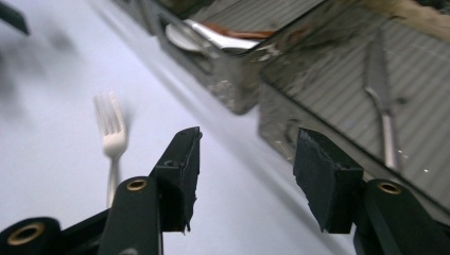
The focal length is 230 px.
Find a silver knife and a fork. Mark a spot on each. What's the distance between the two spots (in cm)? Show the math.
Silver knife: at (377, 79), depth ≈ 23.6 cm
Fork: at (108, 113), depth ≈ 24.1 cm
Offset across the image ≈ 28.1 cm
Depth offset = 24.1 − 23.6 = 0.5 cm
Straight-line distance = √(offset across the image² + depth offset²) = √(28.1² + 0.5²) = 28.1 cm
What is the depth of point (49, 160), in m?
0.218
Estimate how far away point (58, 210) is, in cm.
19.2
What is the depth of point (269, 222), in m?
0.174
